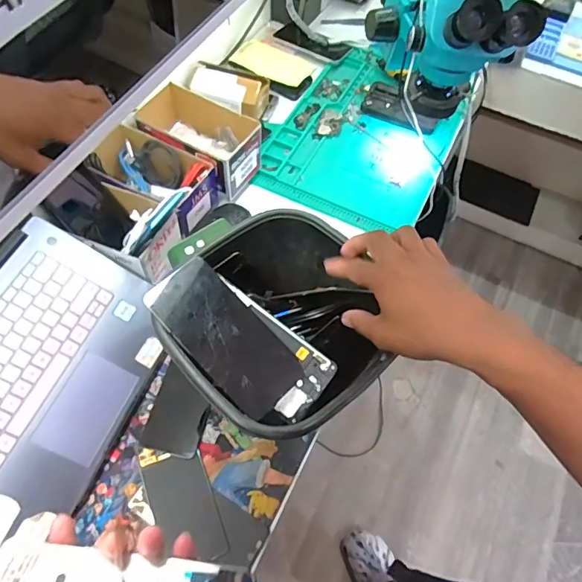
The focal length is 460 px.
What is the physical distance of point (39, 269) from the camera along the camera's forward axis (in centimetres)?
58.9

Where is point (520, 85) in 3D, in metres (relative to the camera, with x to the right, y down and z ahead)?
(0.522, -0.466, 1.055)

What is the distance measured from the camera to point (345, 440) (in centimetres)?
157.0

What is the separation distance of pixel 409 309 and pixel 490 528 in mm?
1236

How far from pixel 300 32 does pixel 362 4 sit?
18.4 cm

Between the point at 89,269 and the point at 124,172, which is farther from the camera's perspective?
the point at 124,172

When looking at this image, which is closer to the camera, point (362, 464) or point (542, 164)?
point (362, 464)

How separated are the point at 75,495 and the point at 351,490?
976mm

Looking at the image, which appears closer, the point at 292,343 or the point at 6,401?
the point at 292,343

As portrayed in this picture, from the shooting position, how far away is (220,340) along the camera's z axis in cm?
43.9

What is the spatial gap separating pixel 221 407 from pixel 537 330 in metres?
1.561

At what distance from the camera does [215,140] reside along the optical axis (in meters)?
0.808

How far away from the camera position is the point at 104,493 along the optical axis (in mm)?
558

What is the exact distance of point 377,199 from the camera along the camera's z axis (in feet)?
2.692

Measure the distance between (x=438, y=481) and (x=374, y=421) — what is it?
0.855 feet

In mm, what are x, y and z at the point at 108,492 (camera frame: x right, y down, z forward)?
(-220, 242, 559)

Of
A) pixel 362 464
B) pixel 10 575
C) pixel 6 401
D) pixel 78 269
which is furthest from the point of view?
pixel 362 464

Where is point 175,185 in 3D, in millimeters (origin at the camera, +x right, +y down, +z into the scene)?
(-186, -169, 747)

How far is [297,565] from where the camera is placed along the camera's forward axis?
121.4cm

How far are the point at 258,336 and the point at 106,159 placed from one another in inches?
18.98

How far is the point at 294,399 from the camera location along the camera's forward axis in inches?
17.52

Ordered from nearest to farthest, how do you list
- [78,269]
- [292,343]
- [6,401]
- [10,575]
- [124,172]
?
1. [10,575]
2. [292,343]
3. [6,401]
4. [78,269]
5. [124,172]

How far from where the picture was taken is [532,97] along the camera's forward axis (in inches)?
41.79
